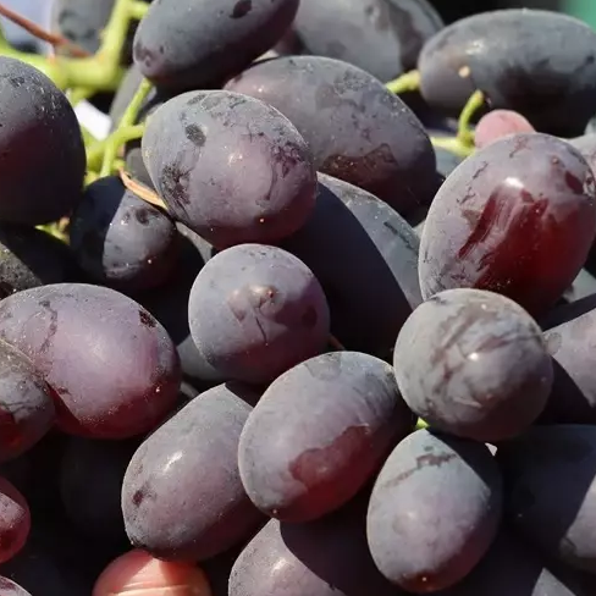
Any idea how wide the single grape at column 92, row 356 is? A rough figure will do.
2 centimeters
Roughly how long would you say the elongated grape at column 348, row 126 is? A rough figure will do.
3 centimeters
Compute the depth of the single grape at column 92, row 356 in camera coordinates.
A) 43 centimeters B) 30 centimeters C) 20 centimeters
C) 20 centimeters
